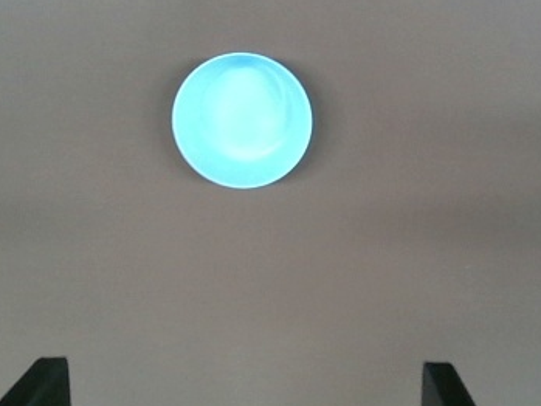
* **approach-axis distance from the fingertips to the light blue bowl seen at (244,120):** 408 millimetres
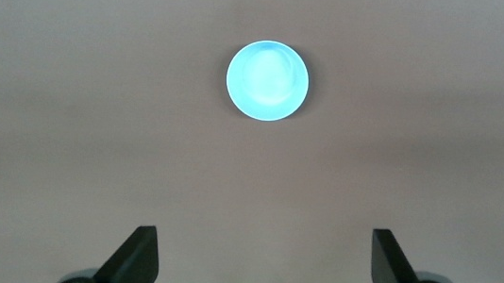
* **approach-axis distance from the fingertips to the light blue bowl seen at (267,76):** 426 millimetres
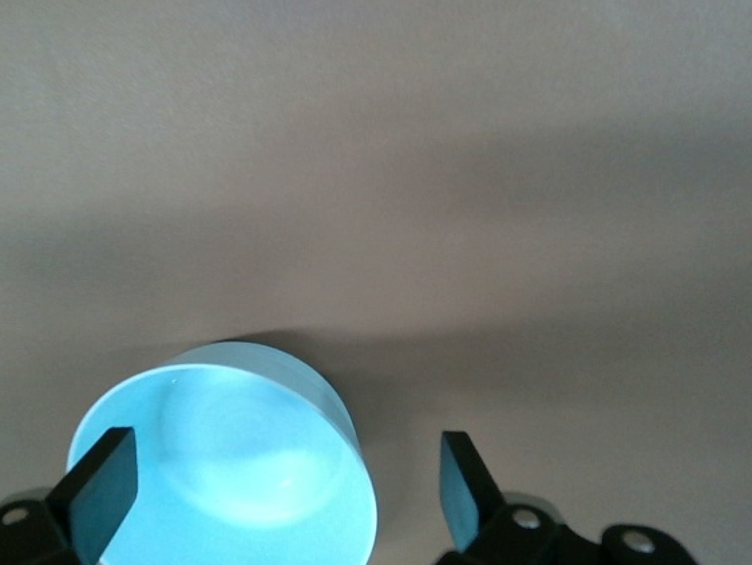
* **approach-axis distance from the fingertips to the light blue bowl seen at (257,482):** 73 millimetres
